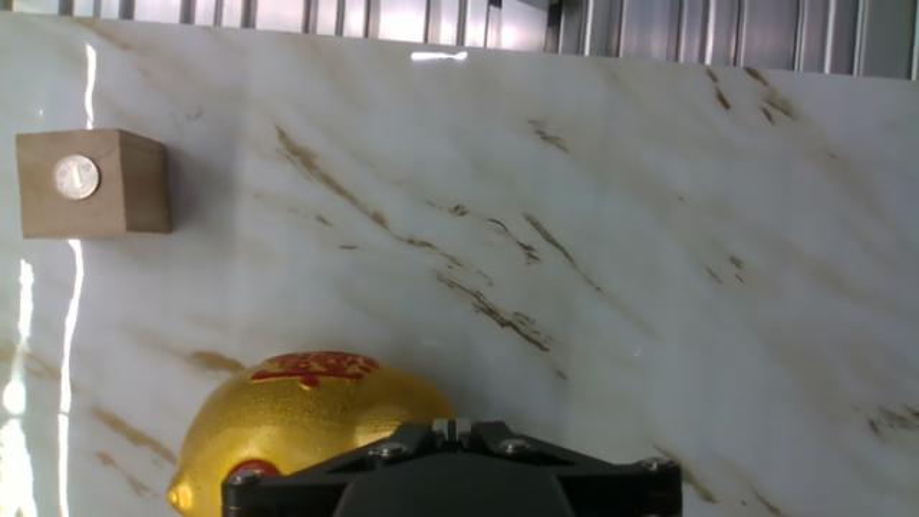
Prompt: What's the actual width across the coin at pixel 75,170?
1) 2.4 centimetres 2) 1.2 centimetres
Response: 1

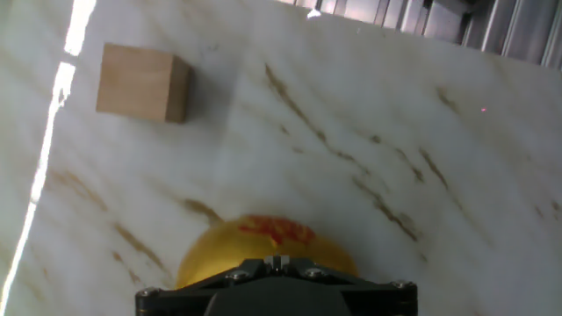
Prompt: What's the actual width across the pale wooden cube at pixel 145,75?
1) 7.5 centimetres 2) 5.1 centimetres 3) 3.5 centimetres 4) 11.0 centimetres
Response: 1

